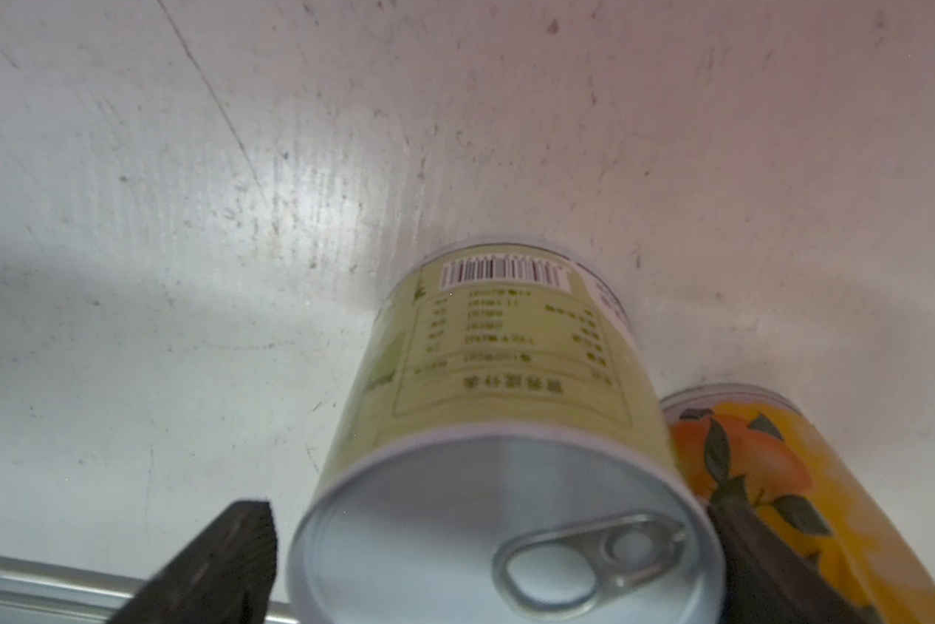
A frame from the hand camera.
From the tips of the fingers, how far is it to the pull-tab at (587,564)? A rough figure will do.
2 centimeters

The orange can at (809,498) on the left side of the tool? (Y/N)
N

